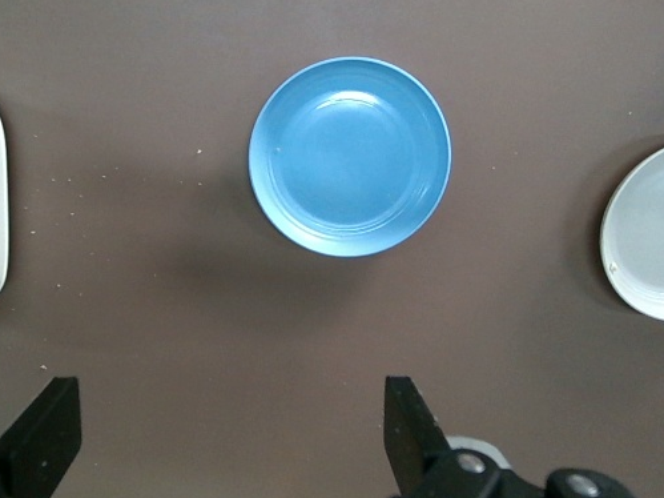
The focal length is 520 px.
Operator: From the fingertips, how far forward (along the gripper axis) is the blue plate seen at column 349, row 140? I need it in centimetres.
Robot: 36.8 cm
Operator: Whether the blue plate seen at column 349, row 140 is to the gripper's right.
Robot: yep
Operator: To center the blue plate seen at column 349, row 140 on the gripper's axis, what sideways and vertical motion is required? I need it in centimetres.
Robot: right by 9.3 cm and up by 8.3 cm
